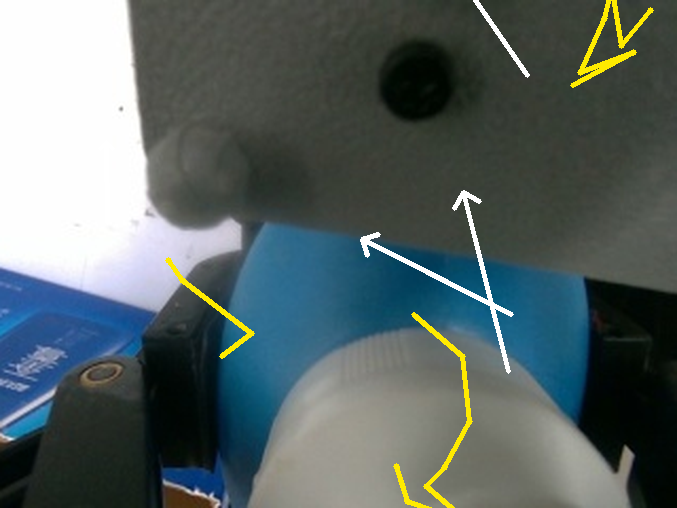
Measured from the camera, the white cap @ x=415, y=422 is 49 millimeters away.
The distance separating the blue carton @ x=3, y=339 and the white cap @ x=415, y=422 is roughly 301 millimeters.
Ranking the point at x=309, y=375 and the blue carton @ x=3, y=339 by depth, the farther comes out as the blue carton @ x=3, y=339.
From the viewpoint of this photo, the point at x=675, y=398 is 64 millimeters away.
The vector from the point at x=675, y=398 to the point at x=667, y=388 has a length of 3 millimeters.
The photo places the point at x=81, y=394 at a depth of 65 millimeters.
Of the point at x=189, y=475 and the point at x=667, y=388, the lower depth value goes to the point at x=667, y=388.
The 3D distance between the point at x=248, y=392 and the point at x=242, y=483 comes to 17 millimeters.
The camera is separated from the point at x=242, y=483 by 76 millimeters.
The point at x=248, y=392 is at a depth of 73 millimeters.
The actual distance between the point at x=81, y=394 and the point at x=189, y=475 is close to 174 millimeters.
